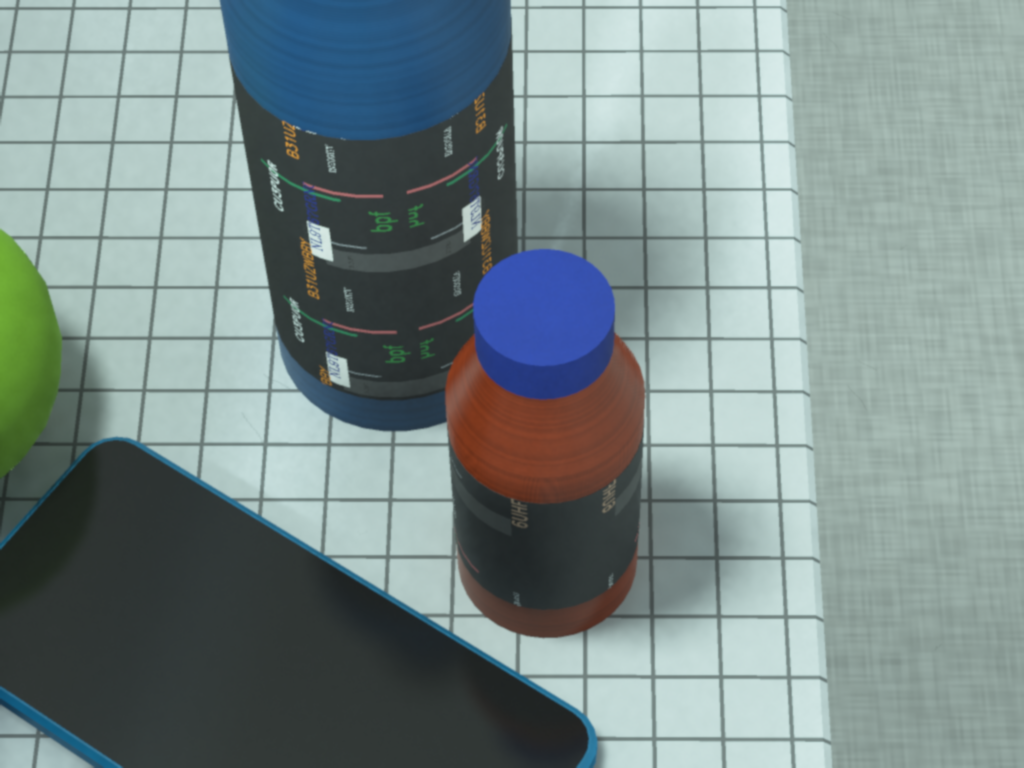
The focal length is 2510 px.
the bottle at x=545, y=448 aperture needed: 0.043 m
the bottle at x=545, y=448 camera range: 0.542 m
